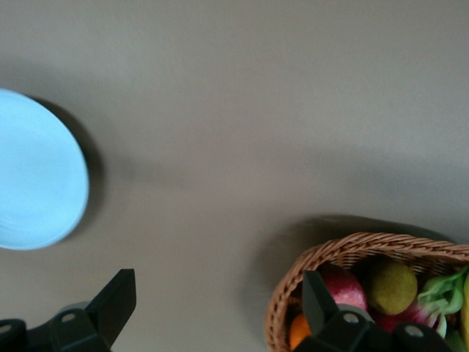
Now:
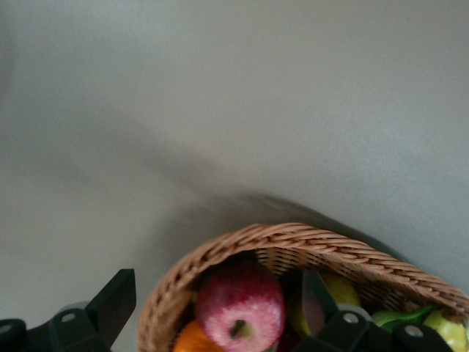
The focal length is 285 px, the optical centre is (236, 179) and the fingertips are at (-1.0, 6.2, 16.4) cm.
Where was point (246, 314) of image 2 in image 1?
[342, 302]
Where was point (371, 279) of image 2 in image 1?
[418, 255]
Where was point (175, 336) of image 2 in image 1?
[286, 331]
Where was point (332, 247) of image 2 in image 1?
[385, 243]
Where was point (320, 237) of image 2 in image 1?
[376, 238]
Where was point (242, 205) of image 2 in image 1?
[309, 226]
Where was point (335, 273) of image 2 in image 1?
[390, 258]
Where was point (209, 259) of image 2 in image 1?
[304, 271]
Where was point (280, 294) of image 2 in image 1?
[358, 283]
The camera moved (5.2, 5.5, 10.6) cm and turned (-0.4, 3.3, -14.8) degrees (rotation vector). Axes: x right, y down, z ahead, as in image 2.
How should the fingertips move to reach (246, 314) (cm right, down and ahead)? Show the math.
Same point in image 1: (342, 302)
Lens distortion: small
Without the rotation = (342, 302) rotated by (0.4, -3.3, 14.8) degrees = (290, 318)
Shift in x = 290 - 246 = 44 px
Pixels from centre = 290 - 236 = 54 px
Depth = (focal length · move right - pixels from centre · move ahead) / shift = (285 · 5.2 - 54 · 10.6) / 44 = (1482 - 572.4) / 44 = 909.6 / 44 = 20.7 cm
Right of the camera = (x - centre x) · depth / focal length = (246 - 236) · 20.7 / 285 = 0.7 cm
Down from the camera = (y - centre y) · depth / focal length = (314 - 179) · 20.7 / 285 = 9.8 cm
From the fingertips = (right, down, depth) - fingertips = (0.7, 9.8, 20.7) - (-1.0, 6.2, 16.4) = (1.7, 3.6, 4.3) cm
Would closing now pinch that exact spot? no
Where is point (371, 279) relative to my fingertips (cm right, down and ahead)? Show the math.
Same point in image 1: (418, 255)
Lens distortion: small, but the point shifts too little to triangulate reliably
Estimated depth ≈ 29.0 cm
Right of the camera ≈ 13.9 cm
Down from the camera ≈ 10.3 cm
From the fingertips = (right, down, depth) - fingertips = (13.9, 10.3, 29.0) - (-1.0, 6.2, 16.4) = (14.9, 4.1, 12.6) cm
Would closing now pinch that exact spot? no
